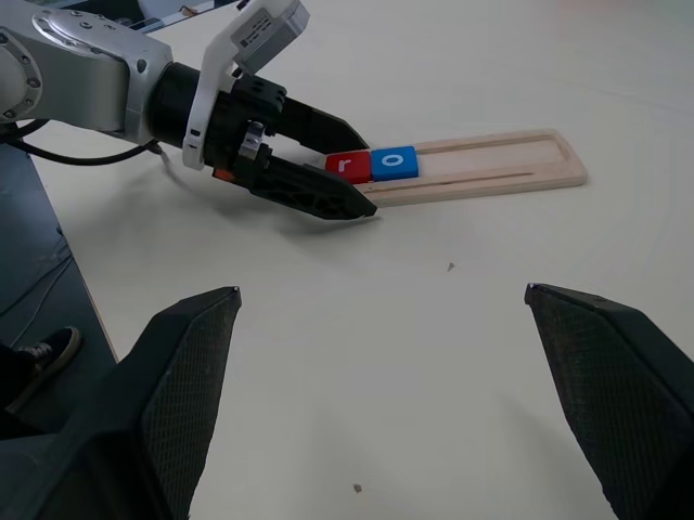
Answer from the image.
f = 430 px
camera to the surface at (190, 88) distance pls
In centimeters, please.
The surface at (190, 88) sits about 23.6 cm away.

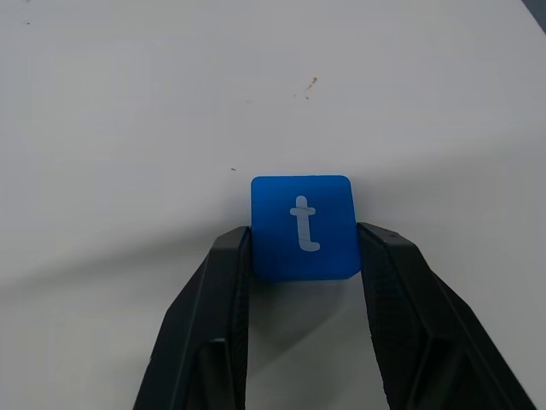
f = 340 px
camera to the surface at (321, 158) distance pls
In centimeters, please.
The surface at (321, 158) sits about 12.7 cm away.

